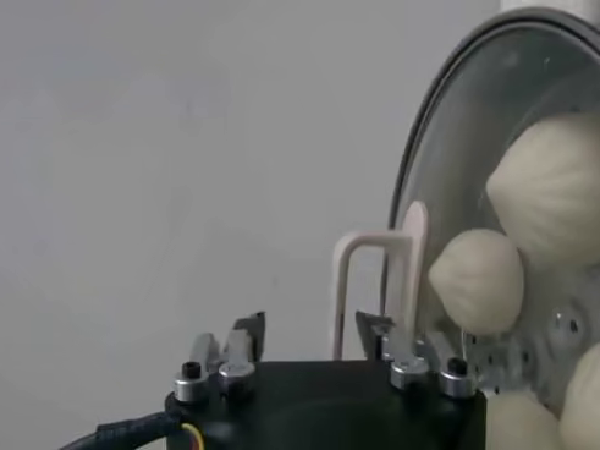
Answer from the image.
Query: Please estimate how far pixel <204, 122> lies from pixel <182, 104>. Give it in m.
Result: 0.038 meters.
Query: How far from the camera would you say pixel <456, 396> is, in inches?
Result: 5.9 inches.
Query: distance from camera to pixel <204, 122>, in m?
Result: 0.538 meters.
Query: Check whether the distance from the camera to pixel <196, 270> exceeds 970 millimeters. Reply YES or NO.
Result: NO.
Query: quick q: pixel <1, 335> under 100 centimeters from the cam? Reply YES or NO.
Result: YES.
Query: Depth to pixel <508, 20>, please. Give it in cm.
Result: 21.9 centimeters.
